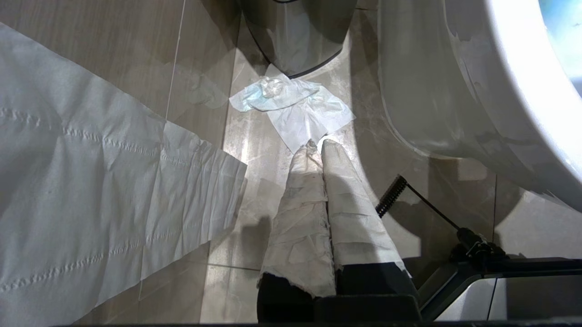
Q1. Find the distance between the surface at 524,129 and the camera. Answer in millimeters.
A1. roughly 250 mm

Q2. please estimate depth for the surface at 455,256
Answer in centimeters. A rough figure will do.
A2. roughly 52 cm

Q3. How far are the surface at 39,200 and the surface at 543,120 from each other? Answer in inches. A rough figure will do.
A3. roughly 13 in

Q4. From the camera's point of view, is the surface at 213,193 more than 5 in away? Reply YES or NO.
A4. YES

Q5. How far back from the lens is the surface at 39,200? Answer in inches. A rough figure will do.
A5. roughly 4 in

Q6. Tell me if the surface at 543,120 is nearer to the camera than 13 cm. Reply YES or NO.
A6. NO

